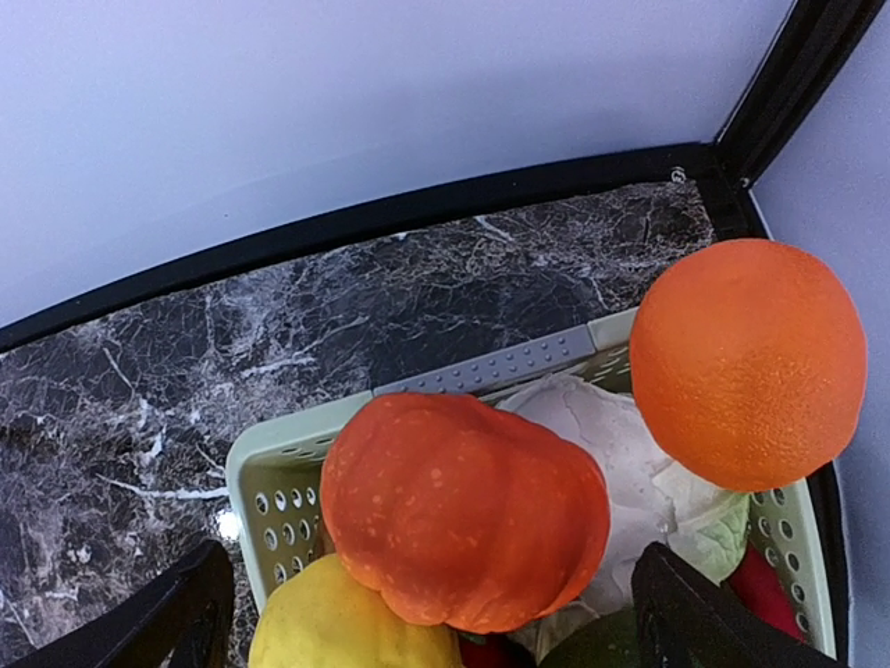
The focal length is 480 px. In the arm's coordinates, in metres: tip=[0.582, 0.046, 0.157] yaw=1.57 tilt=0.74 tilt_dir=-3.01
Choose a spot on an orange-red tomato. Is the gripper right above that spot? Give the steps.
Orange-red tomato: at (466, 510)
Where the gripper would land: (435, 574)
Error right in the image ~ 0.007 m
Error up in the image ~ 0.015 m
Image right, in the arm's axes = (cos(yaw), sin(yaw)) = (cos(1.57), sin(1.57)) = (0.001, 1.000)
Image up, in the arm's axes = (-sin(yaw), cos(yaw)) = (-1.000, 0.001)
Move = error right * image right + error up * image up = 0.007 * (0.001, 1.000) + 0.015 * (-1.000, 0.001) = (-0.015, 0.007) m
Target = tip + move = (0.582, 0.046) + (-0.015, 0.007) = (0.567, 0.053) m
Distance to move = sqrt((-0.015)**2 + 0.007**2) = 0.017 m
Lined up (within 0.02 m)? 0.017 < 0.02, so yes
